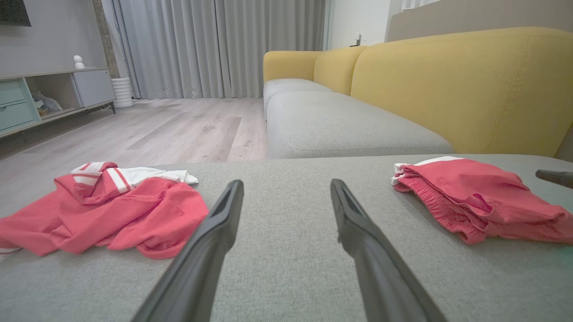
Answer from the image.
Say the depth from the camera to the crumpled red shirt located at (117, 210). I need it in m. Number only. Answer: 0.240
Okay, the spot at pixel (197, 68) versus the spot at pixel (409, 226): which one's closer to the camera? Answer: spot at pixel (409, 226)
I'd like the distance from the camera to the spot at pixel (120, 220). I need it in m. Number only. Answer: 0.239
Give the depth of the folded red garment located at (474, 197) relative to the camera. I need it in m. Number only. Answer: 0.220
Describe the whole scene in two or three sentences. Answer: Two gripper fingers reach over a grey fabric surface, with a loosely heaped red and white garment on the left and a more neatly folded one on the right. Behind them is a sofa with grey seats and a yellow back. Farther off are a wooden floor, a low cabinet and long grey curtains.
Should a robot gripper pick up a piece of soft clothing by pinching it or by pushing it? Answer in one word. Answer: Pinching
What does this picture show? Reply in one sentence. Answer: It shows a gripper's view of red and white clothes lying on a grey fabric surface in a living room with a yellow and grey sofa.
